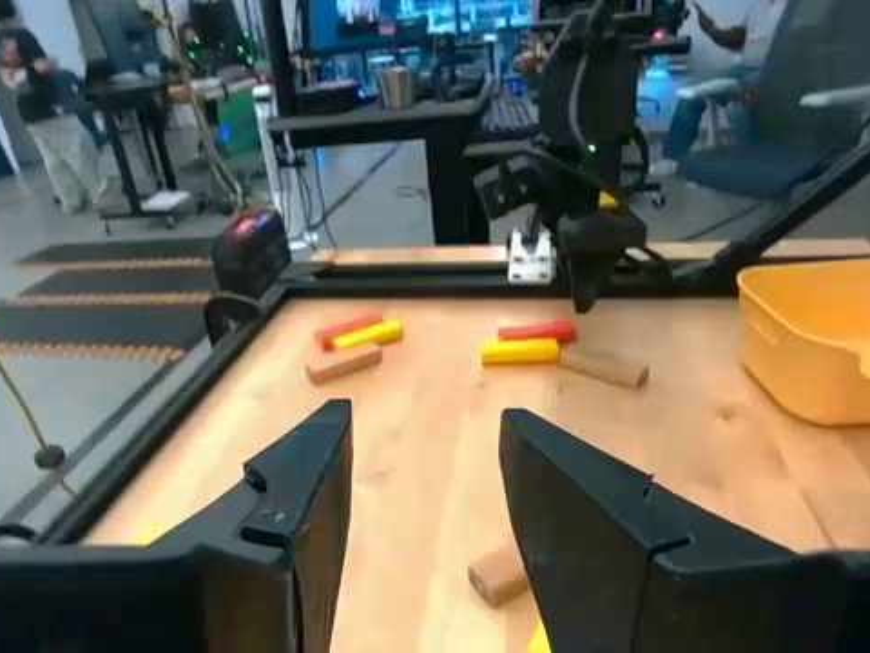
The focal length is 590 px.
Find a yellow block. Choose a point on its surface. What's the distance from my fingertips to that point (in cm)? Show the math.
Where the fingertips would meet: pixel (441, 435), depth ≈ 11.0 cm
Yellow block: pixel (504, 352), depth ≈ 56.8 cm
Ahead = object depth - fingertip depth = 56.8 - 11.0 = 45.8 cm
Right of the fingertips ≈ 10.3 cm
Down from the fingertips ≈ 0.1 cm
Total distance = √(ahead² + right² + down²) = √(45.8² + 10.3² + 0.1²) = 46.9 cm
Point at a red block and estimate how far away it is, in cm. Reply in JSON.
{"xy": [557, 329], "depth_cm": 59.5}
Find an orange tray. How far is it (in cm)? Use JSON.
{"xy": [840, 320], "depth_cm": 52.8}
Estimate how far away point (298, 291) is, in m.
0.763
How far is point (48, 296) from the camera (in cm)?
325.3
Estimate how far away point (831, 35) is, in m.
1.939
